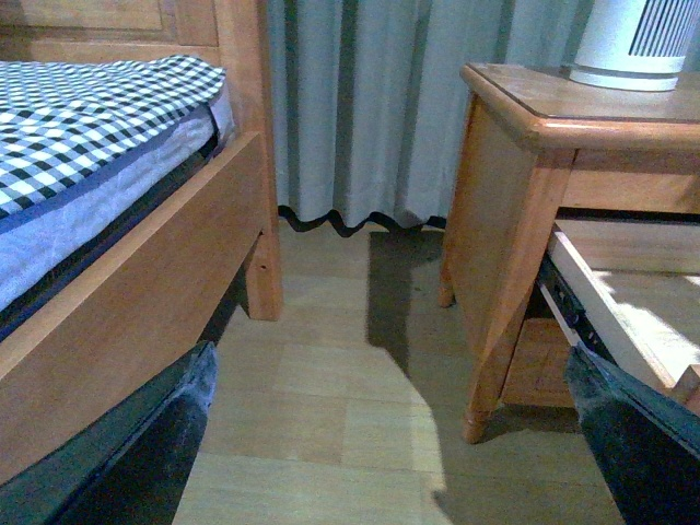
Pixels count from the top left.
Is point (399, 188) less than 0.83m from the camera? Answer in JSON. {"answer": false}
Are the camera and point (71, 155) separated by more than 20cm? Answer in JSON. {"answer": true}
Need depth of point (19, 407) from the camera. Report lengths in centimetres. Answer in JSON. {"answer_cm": 24.3}
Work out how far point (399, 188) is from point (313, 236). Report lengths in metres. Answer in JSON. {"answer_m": 0.279}
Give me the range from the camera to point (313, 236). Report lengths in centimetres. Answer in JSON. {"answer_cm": 123.0}
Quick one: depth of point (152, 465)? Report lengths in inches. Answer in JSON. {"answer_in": 3.0}
